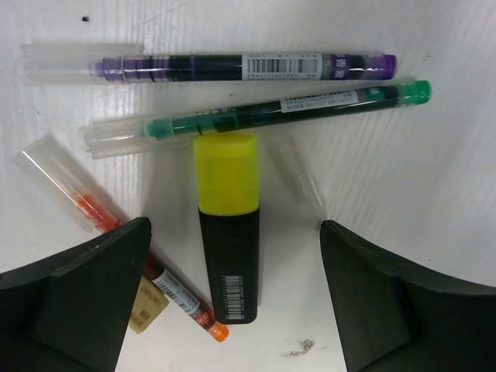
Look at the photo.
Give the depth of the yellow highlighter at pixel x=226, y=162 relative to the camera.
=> 0.12 meters
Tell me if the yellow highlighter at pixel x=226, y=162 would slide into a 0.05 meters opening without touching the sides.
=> yes
